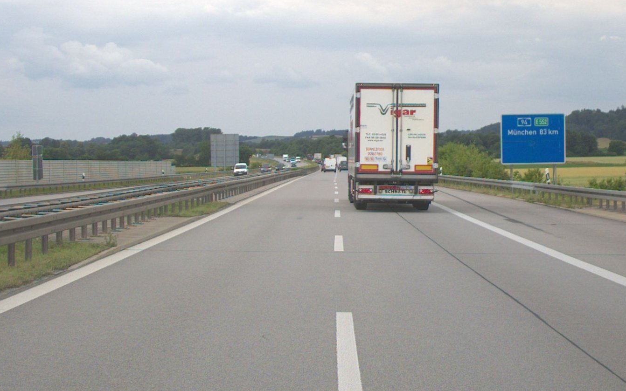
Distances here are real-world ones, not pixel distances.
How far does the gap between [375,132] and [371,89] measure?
1.31 metres

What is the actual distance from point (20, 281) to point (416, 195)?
3021 cm

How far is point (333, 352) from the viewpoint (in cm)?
1300

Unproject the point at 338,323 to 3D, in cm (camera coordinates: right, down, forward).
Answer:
(24, 123, 1544)

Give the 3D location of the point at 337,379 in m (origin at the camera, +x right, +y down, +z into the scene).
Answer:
(0.17, 1.30, 11.40)

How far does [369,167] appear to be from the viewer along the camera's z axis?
4849 centimetres

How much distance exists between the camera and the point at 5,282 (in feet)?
63.9

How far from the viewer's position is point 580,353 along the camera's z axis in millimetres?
13209

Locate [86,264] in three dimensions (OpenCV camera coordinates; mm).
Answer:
(-3307, 994, 23433)

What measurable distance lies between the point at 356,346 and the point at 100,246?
43.3 feet

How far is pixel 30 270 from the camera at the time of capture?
71.8 ft

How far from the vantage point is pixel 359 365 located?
39.9ft

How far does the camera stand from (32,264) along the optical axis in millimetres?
23014

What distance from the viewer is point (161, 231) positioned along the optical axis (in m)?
33.4

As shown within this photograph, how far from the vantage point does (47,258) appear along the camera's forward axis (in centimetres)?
2440

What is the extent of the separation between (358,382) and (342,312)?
5418mm
